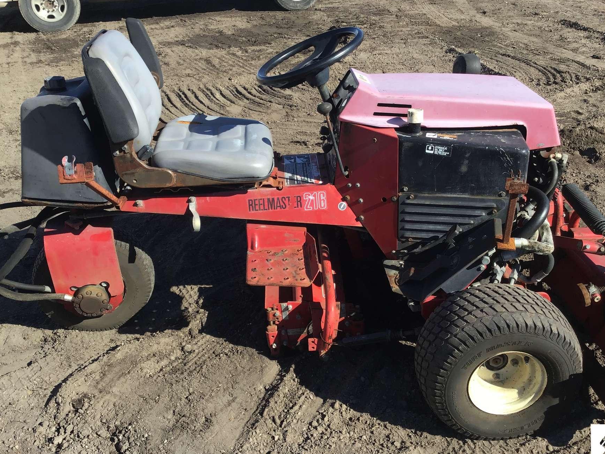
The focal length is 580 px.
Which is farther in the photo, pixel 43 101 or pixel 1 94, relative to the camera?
pixel 1 94

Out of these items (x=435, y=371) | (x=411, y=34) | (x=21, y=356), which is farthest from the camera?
(x=411, y=34)

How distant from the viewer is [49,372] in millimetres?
3472

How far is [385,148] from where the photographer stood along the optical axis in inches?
113

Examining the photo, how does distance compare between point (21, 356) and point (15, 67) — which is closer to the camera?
point (21, 356)

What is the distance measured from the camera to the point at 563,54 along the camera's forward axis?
7717 mm

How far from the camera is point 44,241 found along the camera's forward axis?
10.7 ft

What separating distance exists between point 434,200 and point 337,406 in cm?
123

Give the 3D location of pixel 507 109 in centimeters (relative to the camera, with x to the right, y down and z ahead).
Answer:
(104, -59, 290)

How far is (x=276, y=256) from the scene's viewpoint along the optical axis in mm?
3206

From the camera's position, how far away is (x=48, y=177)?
3.13 metres

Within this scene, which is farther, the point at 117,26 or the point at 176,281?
the point at 117,26

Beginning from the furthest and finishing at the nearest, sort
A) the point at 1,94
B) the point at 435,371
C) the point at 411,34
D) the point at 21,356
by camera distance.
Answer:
the point at 411,34 > the point at 1,94 > the point at 21,356 > the point at 435,371

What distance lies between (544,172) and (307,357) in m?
1.72

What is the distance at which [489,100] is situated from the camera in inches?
115

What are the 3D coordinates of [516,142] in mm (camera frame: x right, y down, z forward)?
(1058, -420, 2826)

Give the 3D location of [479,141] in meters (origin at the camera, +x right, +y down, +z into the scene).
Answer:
(0.87, -0.42, 2.82)

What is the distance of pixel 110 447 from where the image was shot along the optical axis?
3003 millimetres

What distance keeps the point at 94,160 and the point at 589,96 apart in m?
5.62

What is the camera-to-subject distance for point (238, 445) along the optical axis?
2.98 metres

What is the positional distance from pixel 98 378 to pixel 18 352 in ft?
2.04

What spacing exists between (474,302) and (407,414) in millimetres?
788

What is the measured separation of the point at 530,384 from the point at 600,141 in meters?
3.54
